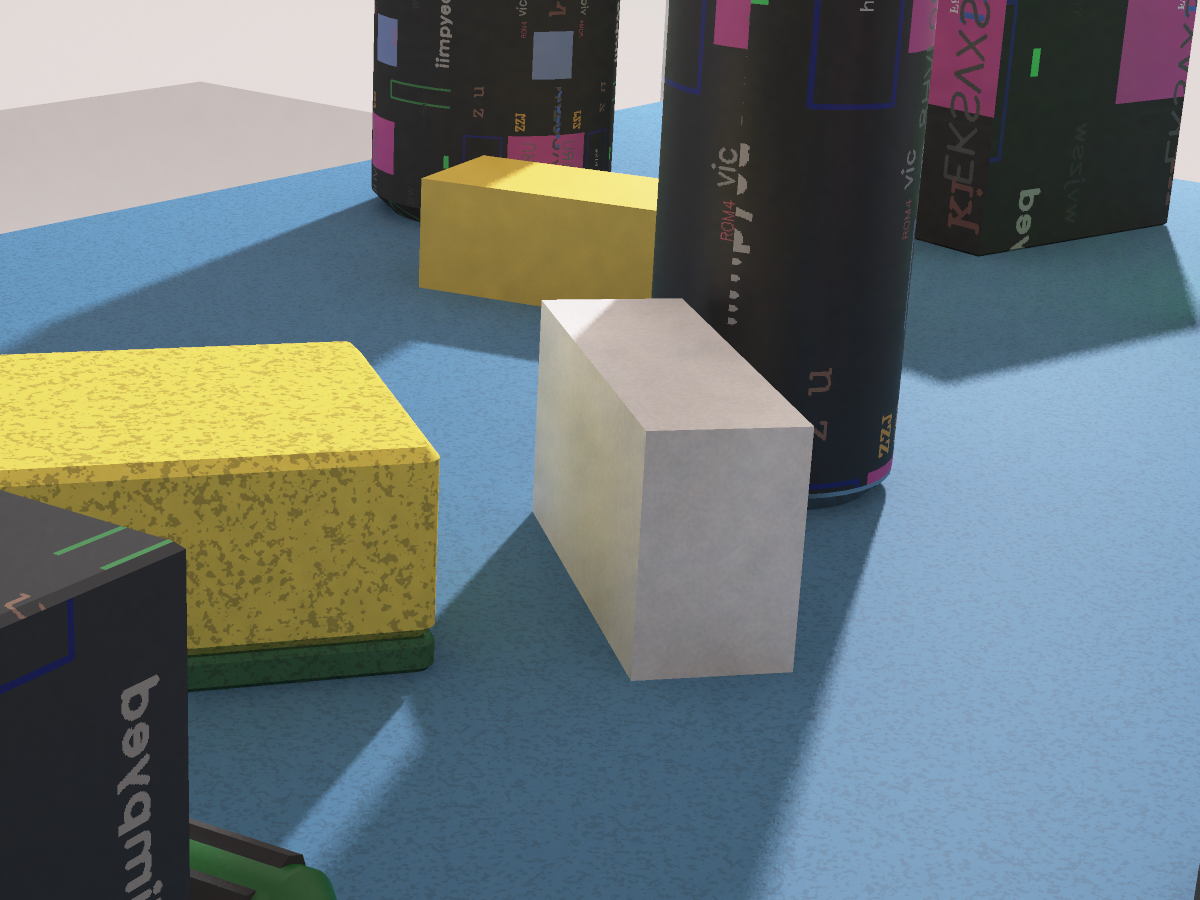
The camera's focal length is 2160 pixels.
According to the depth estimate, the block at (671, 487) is 34.8 centimetres from the camera.
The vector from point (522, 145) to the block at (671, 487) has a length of 32.0 centimetres.
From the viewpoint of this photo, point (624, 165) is 77.3 centimetres away.
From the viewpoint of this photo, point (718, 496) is 35.1 centimetres away.
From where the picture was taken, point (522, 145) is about 65.1 centimetres away.
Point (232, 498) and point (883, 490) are 16.7 centimetres apart.
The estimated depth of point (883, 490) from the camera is 45.5 centimetres.
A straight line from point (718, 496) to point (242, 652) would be 8.1 centimetres long.
